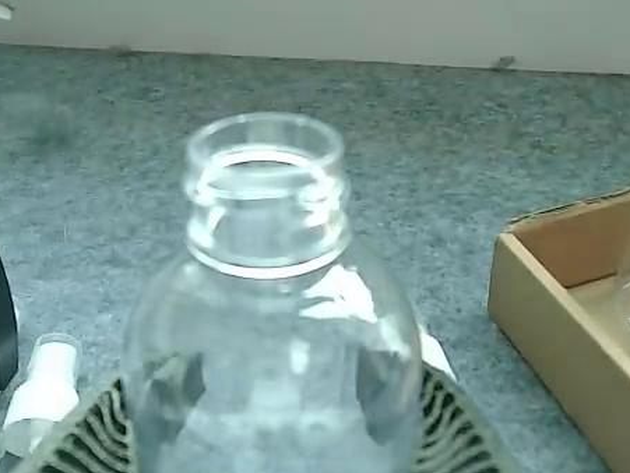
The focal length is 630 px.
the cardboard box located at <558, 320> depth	21 cm.
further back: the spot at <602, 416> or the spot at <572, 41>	The spot at <572, 41>.
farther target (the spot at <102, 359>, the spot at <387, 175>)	The spot at <387, 175>.
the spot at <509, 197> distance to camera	31 cm.
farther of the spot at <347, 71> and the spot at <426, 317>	The spot at <347, 71>.
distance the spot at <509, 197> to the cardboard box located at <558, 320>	12 cm.
